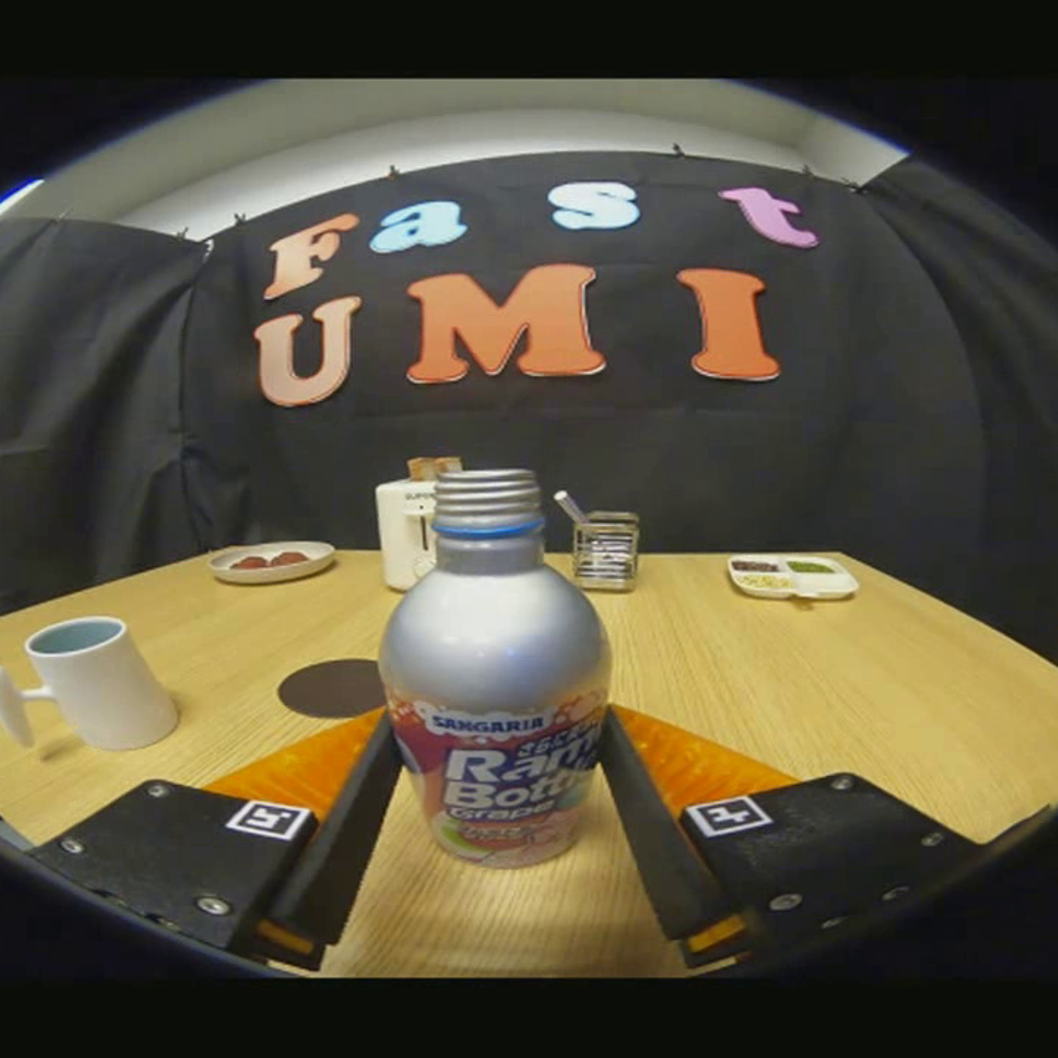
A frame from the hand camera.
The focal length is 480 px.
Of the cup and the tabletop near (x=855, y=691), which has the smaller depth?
The cup.
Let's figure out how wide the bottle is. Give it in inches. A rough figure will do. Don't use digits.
Two inches.
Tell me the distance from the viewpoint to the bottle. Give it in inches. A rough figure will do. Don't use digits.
Four inches.
